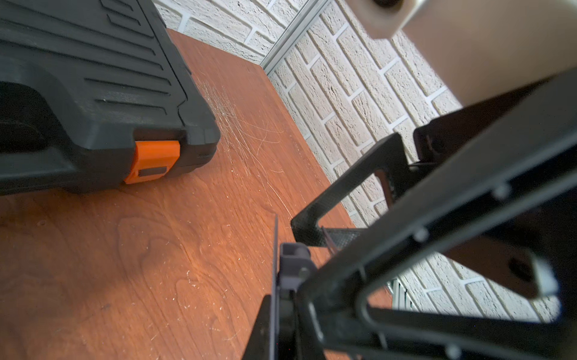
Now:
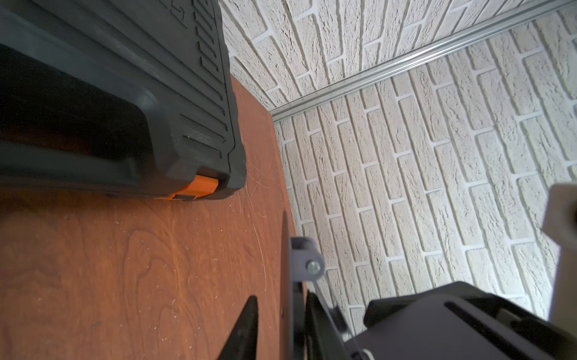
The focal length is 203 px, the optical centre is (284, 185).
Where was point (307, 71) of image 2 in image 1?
out of view
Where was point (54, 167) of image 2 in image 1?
out of view
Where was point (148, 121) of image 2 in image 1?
[41, 95]
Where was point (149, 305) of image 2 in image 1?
[160, 280]
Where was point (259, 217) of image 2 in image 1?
[274, 173]
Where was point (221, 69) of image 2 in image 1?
[145, 22]
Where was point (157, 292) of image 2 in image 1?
[166, 267]
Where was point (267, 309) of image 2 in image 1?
hidden
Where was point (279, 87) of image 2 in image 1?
[255, 30]
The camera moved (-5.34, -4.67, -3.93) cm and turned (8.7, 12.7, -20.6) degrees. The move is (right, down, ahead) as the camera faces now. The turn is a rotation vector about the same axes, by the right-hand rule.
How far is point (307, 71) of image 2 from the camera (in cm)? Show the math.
Match in image 1: out of view, so can't triangulate
Estimated depth ≈ 56.6 cm
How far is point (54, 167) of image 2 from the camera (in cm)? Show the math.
Match in image 1: out of view, so can't triangulate
Estimated depth ≈ 10.8 cm
